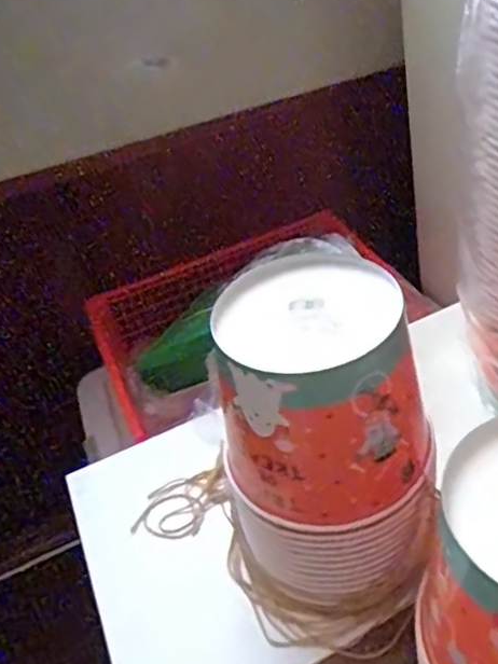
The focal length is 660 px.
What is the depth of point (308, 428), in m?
0.427
